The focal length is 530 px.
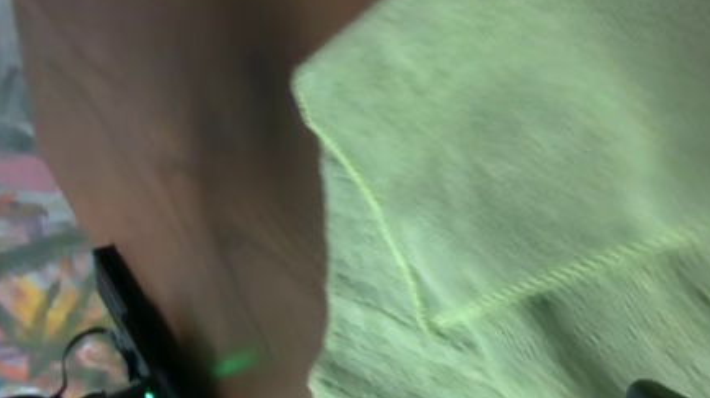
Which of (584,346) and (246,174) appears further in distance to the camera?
(246,174)

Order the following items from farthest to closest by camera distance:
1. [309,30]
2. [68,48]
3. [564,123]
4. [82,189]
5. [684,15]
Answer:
[82,189]
[68,48]
[309,30]
[564,123]
[684,15]

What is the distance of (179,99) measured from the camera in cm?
33.9

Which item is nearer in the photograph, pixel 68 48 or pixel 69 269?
pixel 68 48

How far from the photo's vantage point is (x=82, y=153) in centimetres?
58.6

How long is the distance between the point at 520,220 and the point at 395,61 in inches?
2.71

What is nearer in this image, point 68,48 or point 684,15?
point 684,15

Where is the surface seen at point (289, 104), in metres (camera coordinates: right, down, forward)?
(-0.029, -0.042, 0.241)

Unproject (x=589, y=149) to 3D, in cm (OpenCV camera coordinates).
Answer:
(6.0, -1.2, 13.6)

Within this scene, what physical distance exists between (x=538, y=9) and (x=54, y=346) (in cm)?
144.5

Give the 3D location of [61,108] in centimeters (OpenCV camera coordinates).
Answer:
(-33.7, -10.3, 61.8)

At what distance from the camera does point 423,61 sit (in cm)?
17.5

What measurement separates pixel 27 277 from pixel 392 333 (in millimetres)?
1220

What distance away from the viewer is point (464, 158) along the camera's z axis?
0.169m

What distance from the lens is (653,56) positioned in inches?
4.77

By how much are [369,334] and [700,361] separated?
0.428 feet

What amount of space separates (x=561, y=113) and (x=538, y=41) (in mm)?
20

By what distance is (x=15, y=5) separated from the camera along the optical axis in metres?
0.700

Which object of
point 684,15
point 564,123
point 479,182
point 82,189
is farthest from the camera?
point 82,189

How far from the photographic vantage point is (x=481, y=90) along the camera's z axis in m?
0.159

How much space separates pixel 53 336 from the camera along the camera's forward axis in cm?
127.2

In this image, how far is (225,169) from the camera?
1.013 feet

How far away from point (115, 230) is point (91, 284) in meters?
0.843
